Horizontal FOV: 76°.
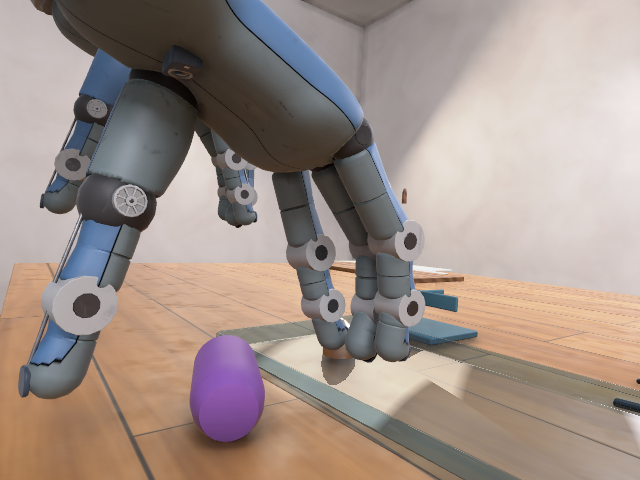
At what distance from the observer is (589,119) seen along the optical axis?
1.986 meters

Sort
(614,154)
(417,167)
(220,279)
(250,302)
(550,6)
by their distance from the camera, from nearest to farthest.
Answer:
(250,302) < (220,279) < (614,154) < (550,6) < (417,167)

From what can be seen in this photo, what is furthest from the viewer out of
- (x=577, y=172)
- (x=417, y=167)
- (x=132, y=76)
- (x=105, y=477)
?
(x=417, y=167)

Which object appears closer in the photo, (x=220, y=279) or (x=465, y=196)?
(x=220, y=279)

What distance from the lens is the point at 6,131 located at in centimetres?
204.6

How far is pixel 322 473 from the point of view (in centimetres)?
20.6

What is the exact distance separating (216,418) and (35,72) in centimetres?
254.0

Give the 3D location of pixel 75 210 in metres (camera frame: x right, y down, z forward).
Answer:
(-1.335, -0.161, 2.232)

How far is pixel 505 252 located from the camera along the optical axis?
2311 mm

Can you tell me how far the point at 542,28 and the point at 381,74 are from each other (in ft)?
4.045

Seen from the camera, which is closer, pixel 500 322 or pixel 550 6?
pixel 500 322

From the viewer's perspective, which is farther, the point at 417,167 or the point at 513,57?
the point at 417,167

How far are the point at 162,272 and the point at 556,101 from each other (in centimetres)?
209.8

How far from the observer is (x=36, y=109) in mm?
2113

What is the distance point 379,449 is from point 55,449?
17.4 cm

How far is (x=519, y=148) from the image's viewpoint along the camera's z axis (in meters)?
2.265

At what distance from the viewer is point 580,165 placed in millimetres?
2012

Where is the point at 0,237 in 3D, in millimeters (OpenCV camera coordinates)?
(-1601, -13, 2049)

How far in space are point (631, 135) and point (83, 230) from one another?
7.500 ft

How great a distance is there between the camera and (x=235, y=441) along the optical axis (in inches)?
9.16

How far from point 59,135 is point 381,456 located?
250.6cm

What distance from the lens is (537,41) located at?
2.203 metres

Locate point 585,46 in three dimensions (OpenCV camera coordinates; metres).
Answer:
(1.306, -0.952, 2.011)
